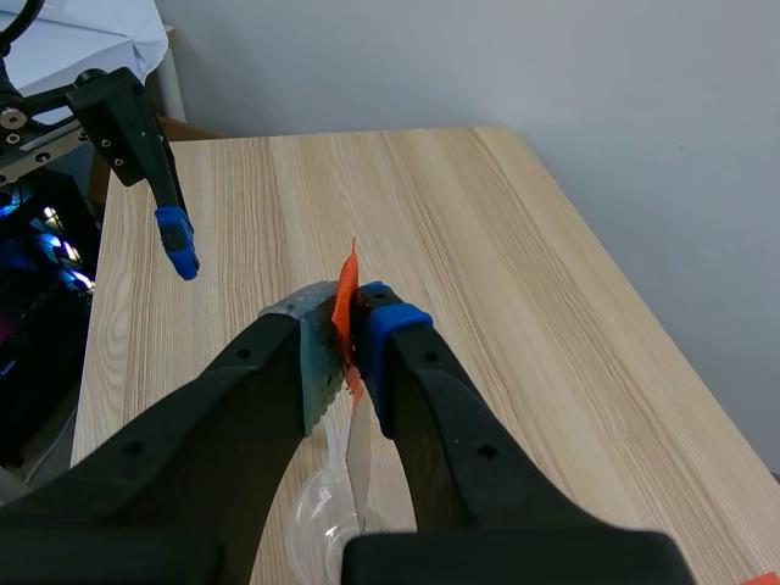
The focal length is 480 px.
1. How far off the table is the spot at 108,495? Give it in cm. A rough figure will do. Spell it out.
Thirty-five centimetres.
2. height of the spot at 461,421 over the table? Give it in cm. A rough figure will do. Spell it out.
Thirty-five centimetres.
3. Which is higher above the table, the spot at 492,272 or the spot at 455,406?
The spot at 455,406.
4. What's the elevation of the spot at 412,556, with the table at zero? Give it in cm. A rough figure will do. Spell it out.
Thirty-six centimetres.
